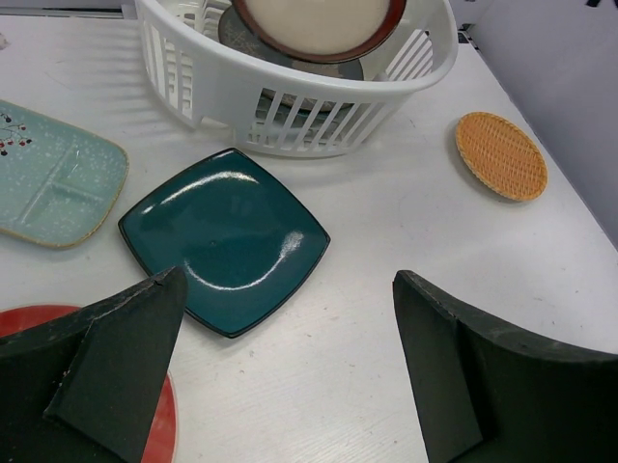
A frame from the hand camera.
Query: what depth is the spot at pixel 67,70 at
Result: 46.6 cm
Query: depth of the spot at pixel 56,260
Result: 36.8 cm
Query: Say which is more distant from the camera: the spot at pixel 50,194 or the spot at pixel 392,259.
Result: the spot at pixel 392,259
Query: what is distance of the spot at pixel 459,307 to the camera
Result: 10.1 cm
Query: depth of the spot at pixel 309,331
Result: 41.4 cm
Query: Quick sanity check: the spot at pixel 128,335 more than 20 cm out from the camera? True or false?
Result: false
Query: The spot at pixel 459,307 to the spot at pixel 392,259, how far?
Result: 39.4 cm
